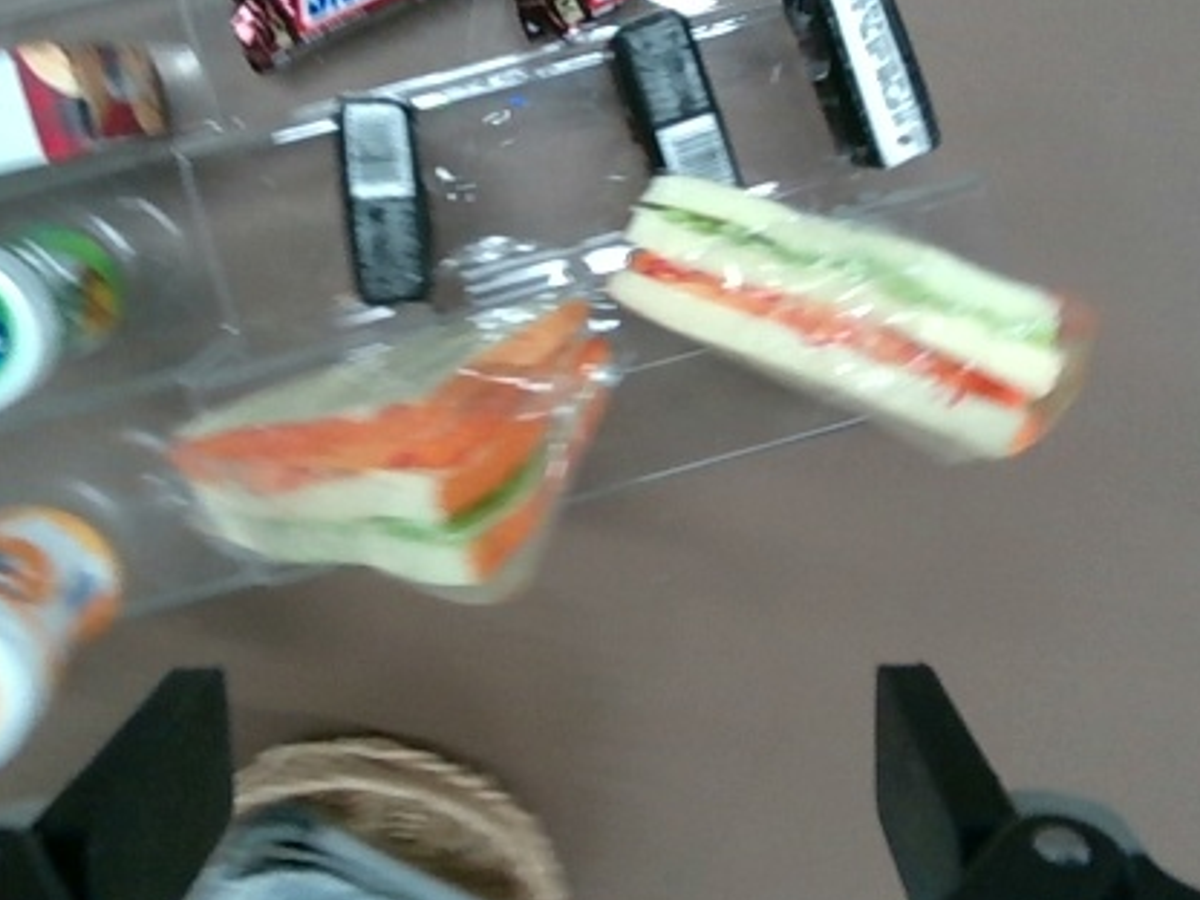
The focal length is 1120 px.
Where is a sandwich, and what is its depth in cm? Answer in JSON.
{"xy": [956, 353], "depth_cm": 30.0}
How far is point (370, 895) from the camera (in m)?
0.503
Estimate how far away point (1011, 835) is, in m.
0.098
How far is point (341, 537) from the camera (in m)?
0.323
